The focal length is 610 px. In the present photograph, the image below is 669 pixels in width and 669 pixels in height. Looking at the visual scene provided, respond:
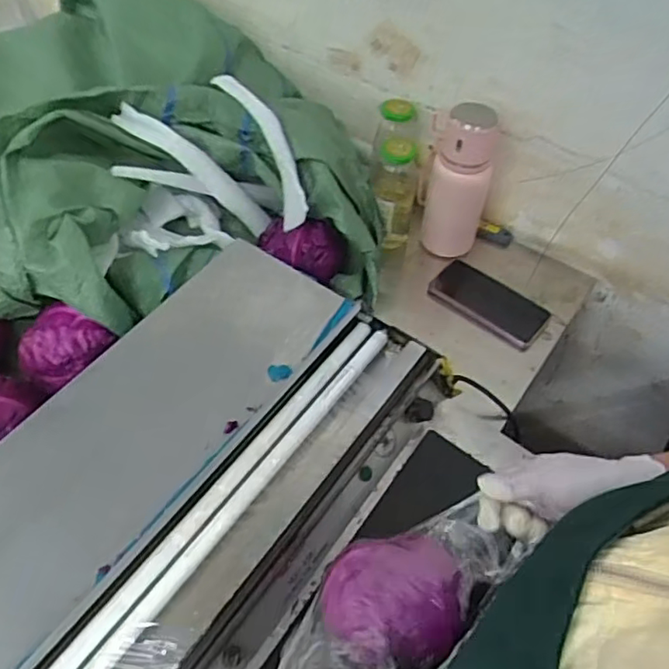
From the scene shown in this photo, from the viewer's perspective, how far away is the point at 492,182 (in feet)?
2.799

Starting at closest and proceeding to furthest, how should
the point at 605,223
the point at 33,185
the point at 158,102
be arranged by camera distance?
the point at 33,185 → the point at 158,102 → the point at 605,223

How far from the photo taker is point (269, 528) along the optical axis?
0.503 meters

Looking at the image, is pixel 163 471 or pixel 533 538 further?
pixel 163 471

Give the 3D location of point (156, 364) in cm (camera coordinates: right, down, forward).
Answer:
(-17.1, 2.9, 58.8)

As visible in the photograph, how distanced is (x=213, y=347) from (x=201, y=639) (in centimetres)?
26.3

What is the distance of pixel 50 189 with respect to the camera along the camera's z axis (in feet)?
2.173

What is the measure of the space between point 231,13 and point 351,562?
2.423 ft

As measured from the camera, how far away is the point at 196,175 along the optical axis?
76.9 cm

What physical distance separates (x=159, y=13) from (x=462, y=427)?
0.637 metres

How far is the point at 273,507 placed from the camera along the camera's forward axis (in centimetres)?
51.3

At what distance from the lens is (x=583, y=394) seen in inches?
40.96

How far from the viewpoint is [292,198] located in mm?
745

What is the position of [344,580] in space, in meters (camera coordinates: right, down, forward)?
(0.007, 0.178, 0.443)

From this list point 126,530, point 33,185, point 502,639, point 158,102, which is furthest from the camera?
point 158,102

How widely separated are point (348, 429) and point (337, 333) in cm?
9.8

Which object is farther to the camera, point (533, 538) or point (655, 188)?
point (655, 188)

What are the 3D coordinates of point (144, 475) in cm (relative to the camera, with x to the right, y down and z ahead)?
(-17.7, 13.1, 56.9)

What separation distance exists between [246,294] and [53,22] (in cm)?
57.7

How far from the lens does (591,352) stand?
97.5cm

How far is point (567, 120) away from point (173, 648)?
0.711 meters

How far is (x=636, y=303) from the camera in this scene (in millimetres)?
857

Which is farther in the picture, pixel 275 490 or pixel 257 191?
pixel 257 191
